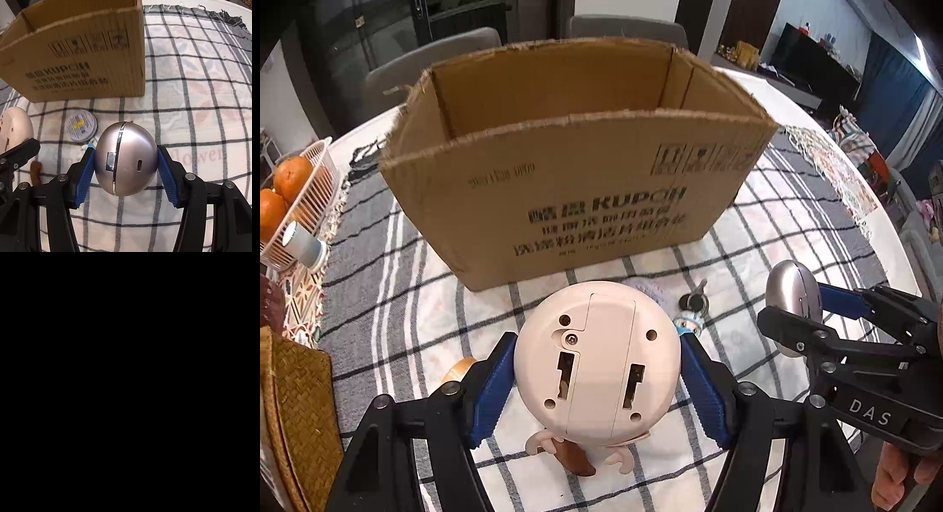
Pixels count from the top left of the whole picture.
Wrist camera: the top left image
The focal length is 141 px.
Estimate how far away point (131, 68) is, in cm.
15.7
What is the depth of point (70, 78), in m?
0.176
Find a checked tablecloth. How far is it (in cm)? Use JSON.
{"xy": [203, 84], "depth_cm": 22.0}
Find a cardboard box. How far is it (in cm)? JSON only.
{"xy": [78, 57], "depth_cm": 13.7}
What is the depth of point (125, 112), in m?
0.219
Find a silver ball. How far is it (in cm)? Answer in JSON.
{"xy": [126, 158], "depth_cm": 9.7}
